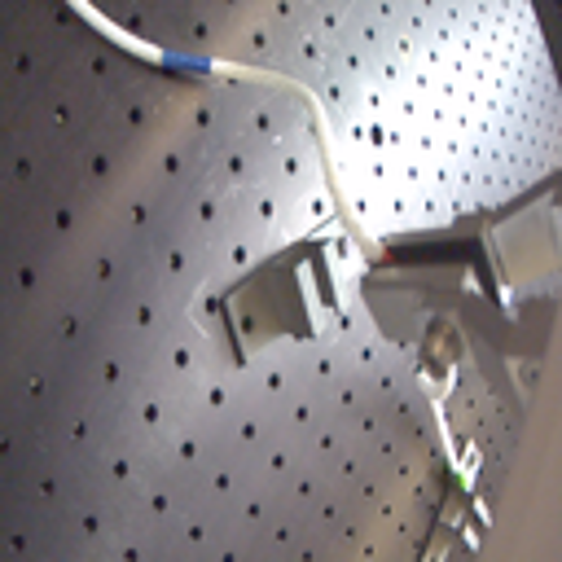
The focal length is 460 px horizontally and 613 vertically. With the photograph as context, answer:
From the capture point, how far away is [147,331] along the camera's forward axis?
8.09 inches

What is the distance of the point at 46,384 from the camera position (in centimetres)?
17.9

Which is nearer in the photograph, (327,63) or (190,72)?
(190,72)

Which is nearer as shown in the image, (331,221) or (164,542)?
(164,542)

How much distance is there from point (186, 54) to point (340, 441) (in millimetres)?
188

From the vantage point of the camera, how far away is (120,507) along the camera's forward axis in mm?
198

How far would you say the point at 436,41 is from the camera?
1.075ft

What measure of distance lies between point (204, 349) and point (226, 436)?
37 mm

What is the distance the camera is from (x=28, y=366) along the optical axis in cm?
17.4

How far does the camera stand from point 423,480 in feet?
1.08

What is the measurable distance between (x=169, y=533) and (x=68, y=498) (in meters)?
0.05

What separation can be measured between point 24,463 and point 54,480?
0.050 feet

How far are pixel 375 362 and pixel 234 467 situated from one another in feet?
0.35

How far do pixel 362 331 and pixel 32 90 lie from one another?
0.21 m

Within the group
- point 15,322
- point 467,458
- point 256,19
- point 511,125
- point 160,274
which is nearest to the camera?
point 15,322

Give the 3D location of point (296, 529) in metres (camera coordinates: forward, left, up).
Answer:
(0.259, -0.007, -0.109)

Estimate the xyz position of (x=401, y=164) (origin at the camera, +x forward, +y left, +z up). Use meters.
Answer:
(0.303, -0.079, 0.061)

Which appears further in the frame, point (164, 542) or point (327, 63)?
point (327, 63)

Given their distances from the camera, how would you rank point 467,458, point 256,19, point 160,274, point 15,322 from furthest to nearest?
point 467,458
point 256,19
point 160,274
point 15,322

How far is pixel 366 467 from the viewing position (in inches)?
11.46

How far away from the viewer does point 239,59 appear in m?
0.23

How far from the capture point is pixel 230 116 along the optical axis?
8.95 inches

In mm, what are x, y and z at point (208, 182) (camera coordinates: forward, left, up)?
(221, 37, 38)
